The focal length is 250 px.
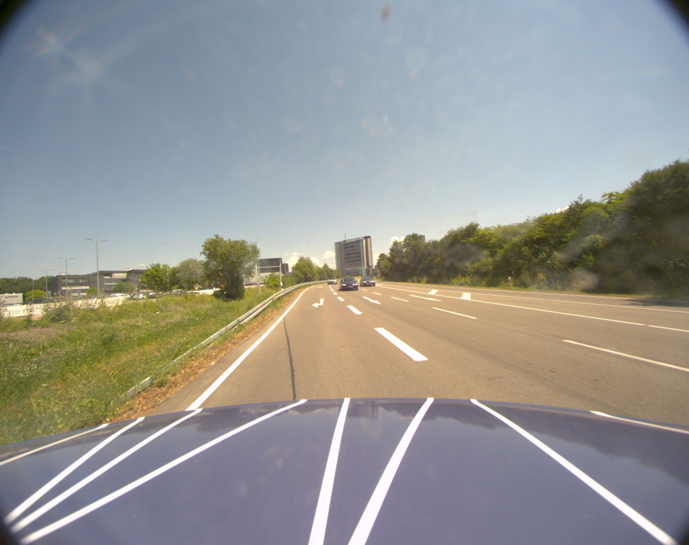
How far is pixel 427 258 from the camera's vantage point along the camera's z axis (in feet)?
149

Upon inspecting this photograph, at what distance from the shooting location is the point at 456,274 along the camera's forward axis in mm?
34482

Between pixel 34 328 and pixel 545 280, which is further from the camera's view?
pixel 545 280

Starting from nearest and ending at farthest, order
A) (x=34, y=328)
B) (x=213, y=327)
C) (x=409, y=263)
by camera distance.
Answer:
(x=213, y=327) → (x=34, y=328) → (x=409, y=263)

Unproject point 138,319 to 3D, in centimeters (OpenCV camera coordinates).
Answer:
(-1275, 290, 1539)

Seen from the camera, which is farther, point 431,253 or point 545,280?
point 431,253

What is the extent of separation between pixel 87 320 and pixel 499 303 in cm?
2150

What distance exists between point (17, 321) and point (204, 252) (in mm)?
19802

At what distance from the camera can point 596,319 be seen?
7949mm

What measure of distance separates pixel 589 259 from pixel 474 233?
52.6 ft

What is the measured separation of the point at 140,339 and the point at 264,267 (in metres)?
16.4

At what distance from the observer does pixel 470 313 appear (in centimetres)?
1004

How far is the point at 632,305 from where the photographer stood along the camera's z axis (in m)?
10.6

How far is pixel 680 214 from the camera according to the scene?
14820 millimetres

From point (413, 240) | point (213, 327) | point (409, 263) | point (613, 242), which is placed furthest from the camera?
point (413, 240)

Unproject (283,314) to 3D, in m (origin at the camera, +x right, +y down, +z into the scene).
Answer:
(-2.89, 1.98, 11.65)

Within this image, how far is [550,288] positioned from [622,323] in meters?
14.1

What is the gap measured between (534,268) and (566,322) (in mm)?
16631

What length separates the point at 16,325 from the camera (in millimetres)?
10146

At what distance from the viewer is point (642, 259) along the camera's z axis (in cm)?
1451

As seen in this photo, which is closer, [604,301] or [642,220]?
[604,301]

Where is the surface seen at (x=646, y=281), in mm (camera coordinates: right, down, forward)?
(17161, 496, 13761)

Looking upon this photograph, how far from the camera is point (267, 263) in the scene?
22.5 metres
